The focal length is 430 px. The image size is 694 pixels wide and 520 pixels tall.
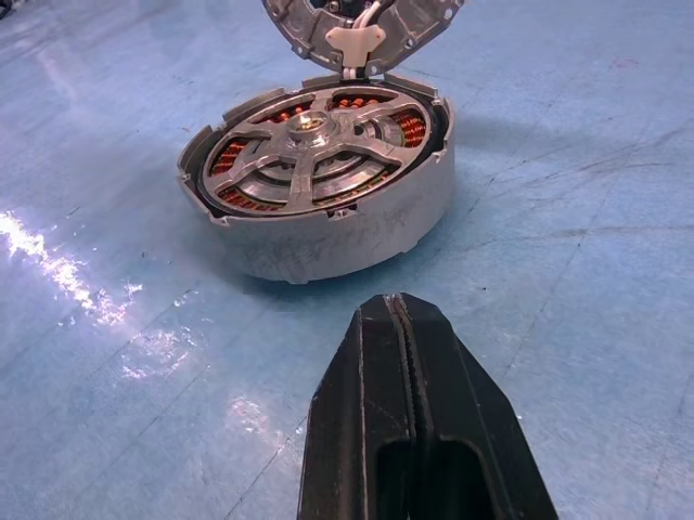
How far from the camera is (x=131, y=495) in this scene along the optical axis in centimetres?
11.2

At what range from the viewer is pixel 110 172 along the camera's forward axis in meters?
0.24

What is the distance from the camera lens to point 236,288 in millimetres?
155

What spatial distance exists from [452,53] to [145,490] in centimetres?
25.5

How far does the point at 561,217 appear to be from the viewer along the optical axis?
145mm

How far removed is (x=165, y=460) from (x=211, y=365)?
29 millimetres

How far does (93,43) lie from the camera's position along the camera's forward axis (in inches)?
17.51

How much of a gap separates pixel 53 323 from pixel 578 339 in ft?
0.60

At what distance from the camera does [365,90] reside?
0.17 meters

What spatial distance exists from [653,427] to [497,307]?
0.05 meters

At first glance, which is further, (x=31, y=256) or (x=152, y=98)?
(x=152, y=98)

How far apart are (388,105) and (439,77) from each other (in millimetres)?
90

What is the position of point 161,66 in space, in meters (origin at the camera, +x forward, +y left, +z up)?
(0.342, 0.147, 0.157)

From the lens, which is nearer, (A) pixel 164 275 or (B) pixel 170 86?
(A) pixel 164 275

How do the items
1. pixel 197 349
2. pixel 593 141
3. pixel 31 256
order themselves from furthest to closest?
pixel 31 256 > pixel 593 141 > pixel 197 349

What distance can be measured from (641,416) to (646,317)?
0.03m

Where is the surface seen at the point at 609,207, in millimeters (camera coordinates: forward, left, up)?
(143, -90, 18)

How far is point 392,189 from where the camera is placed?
0.402 ft

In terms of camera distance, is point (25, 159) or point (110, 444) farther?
point (25, 159)

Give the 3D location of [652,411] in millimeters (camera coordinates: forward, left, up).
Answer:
(99, -72, -35)

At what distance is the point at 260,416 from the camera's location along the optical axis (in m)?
0.12

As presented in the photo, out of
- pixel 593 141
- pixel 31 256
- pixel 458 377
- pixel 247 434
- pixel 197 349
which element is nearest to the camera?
pixel 458 377

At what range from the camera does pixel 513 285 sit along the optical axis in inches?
5.16
